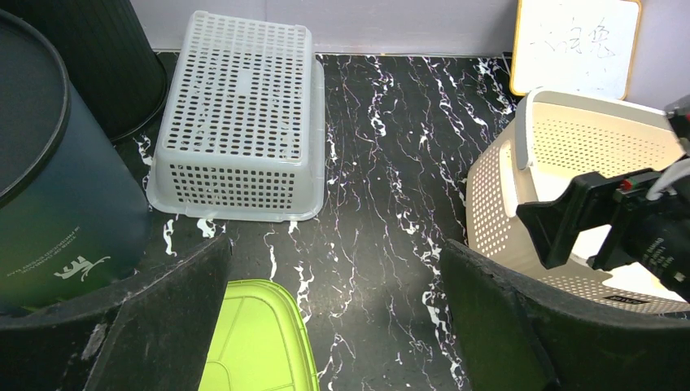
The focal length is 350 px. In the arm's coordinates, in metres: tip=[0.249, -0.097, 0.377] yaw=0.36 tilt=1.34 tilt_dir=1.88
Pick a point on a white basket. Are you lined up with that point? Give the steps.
White basket: at (238, 164)
Spot straight below the gripper: (286, 325)
Error right in the picture ≈ -0.077 m
Error up in the picture ≈ 0.193 m
Picture right, in the arm's axes = (cos(yaw), sin(yaw)) = (cos(0.36), sin(0.36)) = (0.936, 0.352)
Picture up, in the arm's axes = (-sin(yaw), cos(yaw)) = (-0.352, 0.936)
Move = error right × picture right + error up × picture up = -0.077 × (0.936, 0.352) + 0.193 × (-0.352, 0.936) = (-0.140, 0.154) m
Goal = tip + move = (0.249, -0.097) + (-0.140, 0.154) = (0.109, 0.057) m
Length of the move = √((-0.140)² + 0.154²) = 0.208 m
Lined up (within 0.02 m)? 0.208 ≥ 0.02, so no
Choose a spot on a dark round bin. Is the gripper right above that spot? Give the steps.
Dark round bin: at (75, 223)
Spot straight below the gripper: (286, 325)
Error right in the picture ≈ -0.204 m
Error up in the picture ≈ 0.071 m
Picture right, in the arm's axes = (cos(yaw), sin(yaw)) = (cos(0.36), sin(0.36)) = (0.936, 0.352)
Picture up, in the arm's axes = (-sin(yaw), cos(yaw)) = (-0.352, 0.936)
Move = error right × picture right + error up × picture up = -0.204 × (0.936, 0.352) + 0.071 × (-0.352, 0.936) = (-0.216, -0.005) m
Goal = tip + move = (0.249, -0.097) + (-0.216, -0.005) = (0.033, -0.102) m
Length of the move = √((-0.216)² + (-0.005)²) = 0.216 m
Lined up (within 0.02 m)? 0.216 ≥ 0.02, so no
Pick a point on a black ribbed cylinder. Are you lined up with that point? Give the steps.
Black ribbed cylinder: at (92, 28)
Spot straight below the gripper: (286, 325)
Error right in the picture ≈ -0.256 m
Error up in the picture ≈ 0.311 m
Picture right, in the arm's axes = (cos(yaw), sin(yaw)) = (cos(0.36), sin(0.36)) = (0.936, 0.352)
Picture up, in the arm's axes = (-sin(yaw), cos(yaw)) = (-0.352, 0.936)
Move = error right × picture right + error up × picture up = -0.256 × (0.936, 0.352) + 0.311 × (-0.352, 0.936) = (-0.349, 0.201) m
Goal = tip + move = (0.249, -0.097) + (-0.349, 0.201) = (-0.100, 0.104) m
Length of the move = √((-0.349)² + 0.201²) = 0.403 m
Lined up (within 0.02 m)? 0.403 ≥ 0.02, so no
